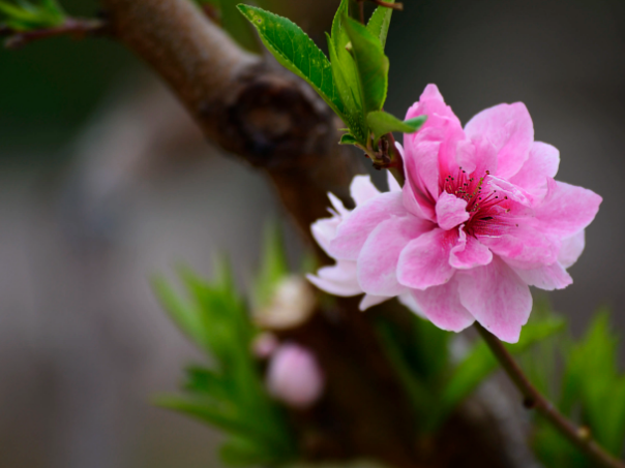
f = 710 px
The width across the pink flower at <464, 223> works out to 43 millimetres.
